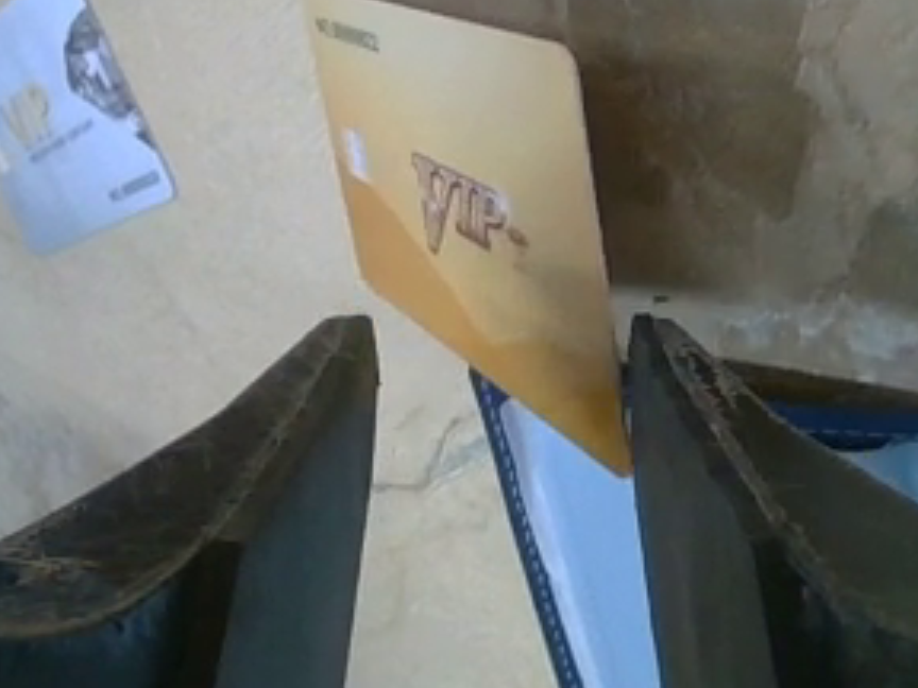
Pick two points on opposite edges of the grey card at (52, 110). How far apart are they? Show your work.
True size ≈ 5.3 cm
Opposite edges: (2, 9), (109, 223)
Size in pixels = sqrt((109 - 2)^2 + (223 - 9)^2) = 239 px
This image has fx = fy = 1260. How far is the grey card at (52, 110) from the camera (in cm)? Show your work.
Depth = focal length * true size / size in pixels = 1260 * 5.3 / 239 = 27.9 cm
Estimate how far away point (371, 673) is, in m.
0.282
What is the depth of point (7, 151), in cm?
30.5
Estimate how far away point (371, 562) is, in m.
0.262
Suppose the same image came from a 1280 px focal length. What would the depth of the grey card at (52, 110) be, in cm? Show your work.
Depth = focal length * true size / size in pixels = 1280 * 5.3 / 239 = 28.4 cm
